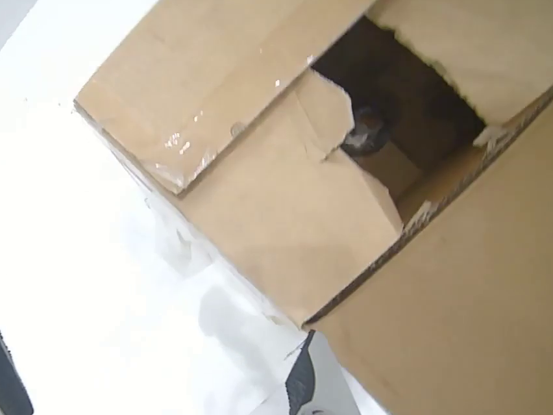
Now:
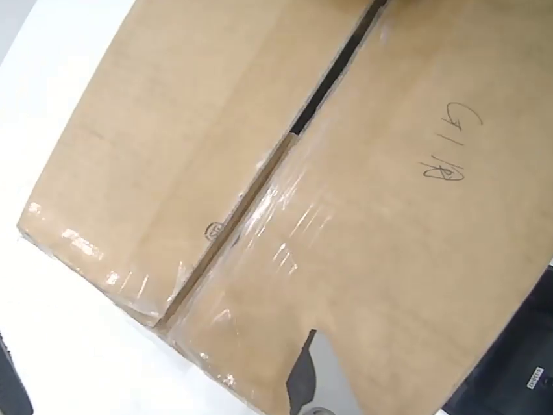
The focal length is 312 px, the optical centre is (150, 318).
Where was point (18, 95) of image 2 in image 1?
[58, 23]
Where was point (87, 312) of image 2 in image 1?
[101, 231]
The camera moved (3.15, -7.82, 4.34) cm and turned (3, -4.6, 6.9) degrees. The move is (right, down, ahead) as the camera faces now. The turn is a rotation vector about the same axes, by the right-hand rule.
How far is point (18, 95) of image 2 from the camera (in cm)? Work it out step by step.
In image 1: (58, 23)
Lens distortion: too large to triangulate
Estimated depth ≈ 39.0 cm
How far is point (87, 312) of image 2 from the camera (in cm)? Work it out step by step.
In image 1: (101, 231)
Lens distortion: small
Corrected for the turn = (101, 231) rotated by (-3, 4.6, -6.9) degrees = (118, 254)
Shift in y = 254 − 312 = -58 px
Pixels from centre = 254 − 318 = -64 px
Depth = (focal length × move down − pixels from centre × move ahead) ÷ shift = (312 × (-7.82) − (-64) × 4.34) ÷ (-58) = (-2439.84 − (-277.76)) ÷ (-58) = -2162.08 ÷ (-58) = 37.3 cm
